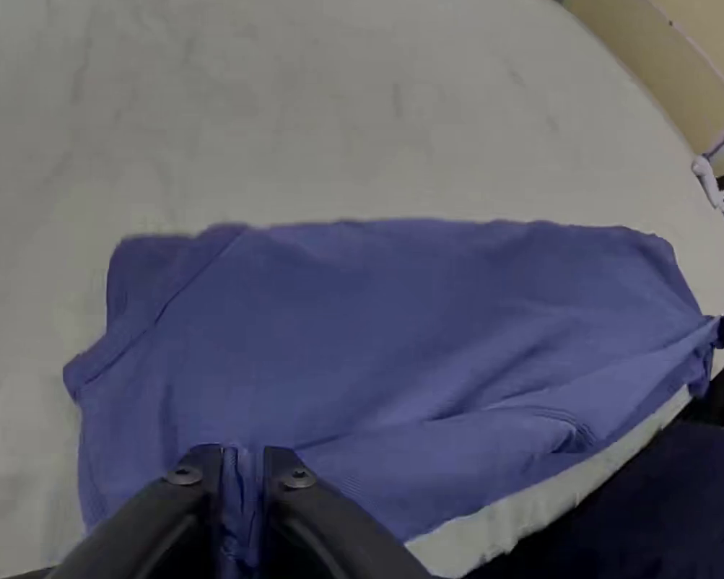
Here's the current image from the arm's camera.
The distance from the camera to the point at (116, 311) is 0.148 m.
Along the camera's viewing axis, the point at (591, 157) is 0.445 m out.
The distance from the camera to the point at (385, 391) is 0.177 m.
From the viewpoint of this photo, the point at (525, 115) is 0.408 m away.
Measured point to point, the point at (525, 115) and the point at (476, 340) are 0.319 m apart.
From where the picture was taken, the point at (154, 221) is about 0.178 m away.
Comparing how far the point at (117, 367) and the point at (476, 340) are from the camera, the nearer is the point at (117, 367).
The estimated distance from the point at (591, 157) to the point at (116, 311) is 0.515 m.
